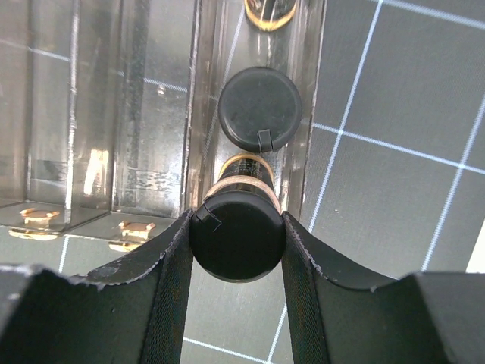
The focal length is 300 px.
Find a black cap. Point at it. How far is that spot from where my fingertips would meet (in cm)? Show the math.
Where the fingertips would meet: pixel (238, 217), depth ≈ 14.9 cm
Black cap: pixel (260, 101), depth ≈ 14.0 cm
Ahead = object depth − fingertip depth = 14.0 − 14.9 = -0.9 cm
Right of the fingertips ≈ 1.1 cm
Down from the fingertips ≈ -5.6 cm
Straight-line distance = √(ahead² + right² + down²) = √((-0.9)² + 1.1² + (-5.6)²) = 5.8 cm
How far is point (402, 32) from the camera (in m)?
0.234
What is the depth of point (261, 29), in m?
0.235
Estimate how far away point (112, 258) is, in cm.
26.8
